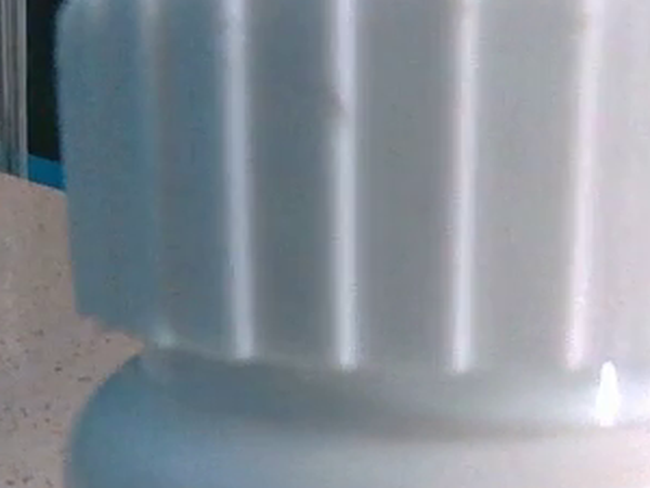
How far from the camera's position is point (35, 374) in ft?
1.534

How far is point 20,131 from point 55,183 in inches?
1.95

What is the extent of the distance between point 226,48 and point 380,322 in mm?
17

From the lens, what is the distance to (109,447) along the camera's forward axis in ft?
0.178

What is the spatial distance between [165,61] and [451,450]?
0.027 m

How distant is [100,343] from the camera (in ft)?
1.650

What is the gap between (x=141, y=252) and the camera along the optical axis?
0.176 feet

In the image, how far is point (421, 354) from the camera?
0.046m

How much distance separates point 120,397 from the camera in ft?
0.188

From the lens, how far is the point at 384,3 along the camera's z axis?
0.045 m

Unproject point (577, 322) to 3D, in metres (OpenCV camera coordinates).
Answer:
(0.014, 0.004, 0.045)

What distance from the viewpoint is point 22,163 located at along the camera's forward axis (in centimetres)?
75.9

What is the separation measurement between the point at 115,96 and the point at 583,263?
1.17 inches

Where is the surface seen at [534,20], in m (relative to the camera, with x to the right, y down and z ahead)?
(0.011, -0.011, 0.044)

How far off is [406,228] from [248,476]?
1.7cm

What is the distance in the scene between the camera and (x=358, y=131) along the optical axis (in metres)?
0.046

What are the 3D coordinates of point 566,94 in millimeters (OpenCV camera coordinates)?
(13, -8, 44)
